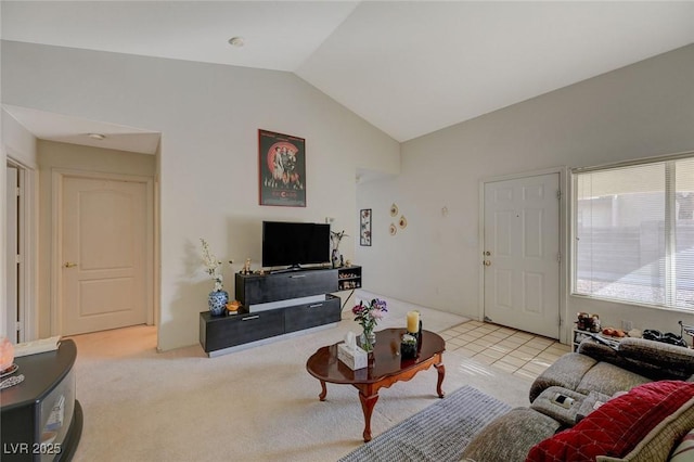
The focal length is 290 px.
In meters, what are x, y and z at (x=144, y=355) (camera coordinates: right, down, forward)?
(-2.16, 1.33, 3.12)

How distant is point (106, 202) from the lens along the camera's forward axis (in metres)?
3.89

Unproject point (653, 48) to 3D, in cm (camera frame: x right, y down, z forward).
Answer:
(288, -172, 275)

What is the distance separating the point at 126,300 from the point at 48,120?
92.7 inches

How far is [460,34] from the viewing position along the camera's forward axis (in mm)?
2957

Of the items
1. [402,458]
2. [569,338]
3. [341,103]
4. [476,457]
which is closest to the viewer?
[476,457]

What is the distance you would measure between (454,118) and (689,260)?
9.93 feet

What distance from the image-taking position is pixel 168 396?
2.36 m

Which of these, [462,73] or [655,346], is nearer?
[655,346]

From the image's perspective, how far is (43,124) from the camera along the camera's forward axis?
2.92 meters

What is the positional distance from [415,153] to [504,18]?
2546mm

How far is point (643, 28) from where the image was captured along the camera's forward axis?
2572 millimetres

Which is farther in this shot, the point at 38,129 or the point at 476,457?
the point at 38,129

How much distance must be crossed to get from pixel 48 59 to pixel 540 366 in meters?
5.47

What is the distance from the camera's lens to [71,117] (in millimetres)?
2775

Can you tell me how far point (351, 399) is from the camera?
89.8 inches

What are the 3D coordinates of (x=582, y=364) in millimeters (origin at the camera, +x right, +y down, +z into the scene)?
(1557, 884, 1928)

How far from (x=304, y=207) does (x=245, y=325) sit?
1772mm

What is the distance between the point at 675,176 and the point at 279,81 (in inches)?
177

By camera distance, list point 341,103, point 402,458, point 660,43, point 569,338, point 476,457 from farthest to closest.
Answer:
point 341,103, point 569,338, point 660,43, point 402,458, point 476,457

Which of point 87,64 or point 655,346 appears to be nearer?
point 655,346

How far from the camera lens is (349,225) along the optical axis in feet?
15.2

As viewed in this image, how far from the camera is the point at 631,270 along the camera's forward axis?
9.93 feet
